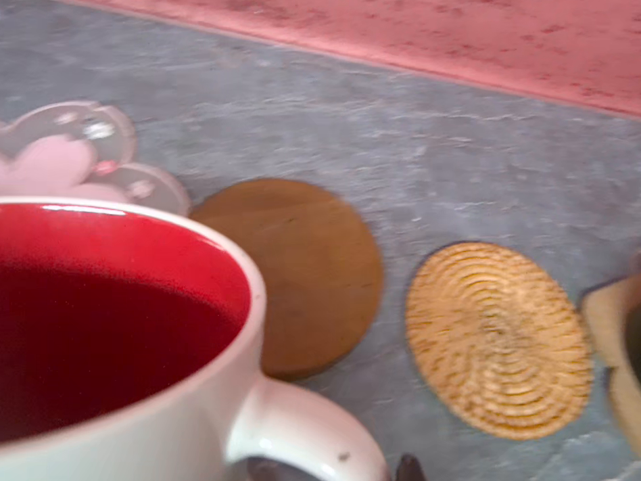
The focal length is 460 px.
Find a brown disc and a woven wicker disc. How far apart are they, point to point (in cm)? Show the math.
Brown disc: at (301, 233), depth ≈ 25.1 cm
Woven wicker disc: at (495, 331), depth ≈ 25.2 cm
Offset in the image plane ≈ 11.9 cm
Depth offset = 25.2 − 25.1 = 0.1 cm
Total distance = √(offset in the image plane² + depth offset²) = √(11.9² + 0.1²) = 11.9 cm
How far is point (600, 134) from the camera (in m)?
0.39
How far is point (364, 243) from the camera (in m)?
0.26
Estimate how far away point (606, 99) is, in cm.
44.5
